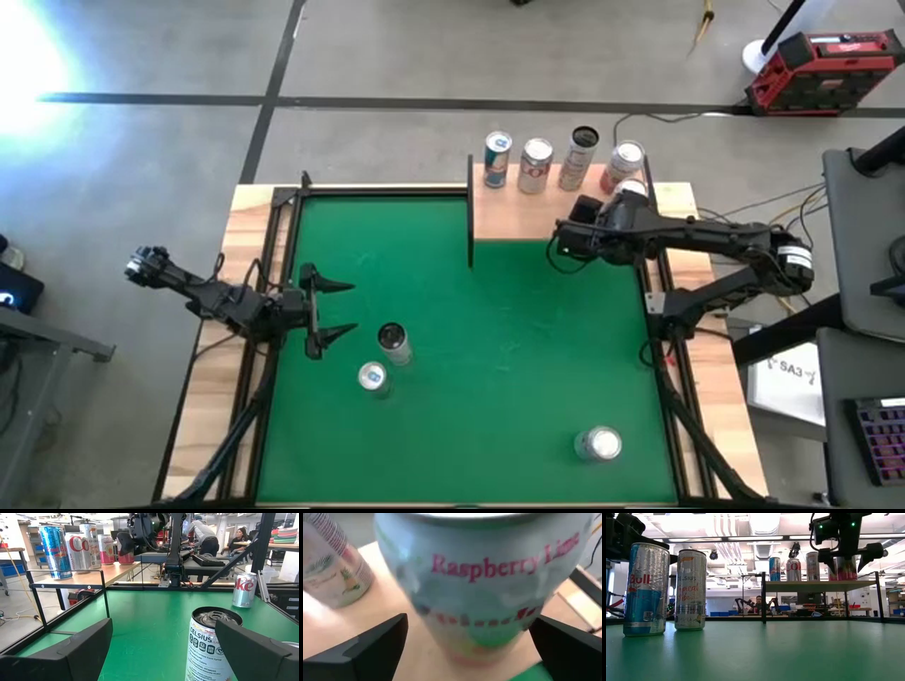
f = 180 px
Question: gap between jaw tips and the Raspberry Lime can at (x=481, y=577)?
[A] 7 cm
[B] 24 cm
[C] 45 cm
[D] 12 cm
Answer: [A]

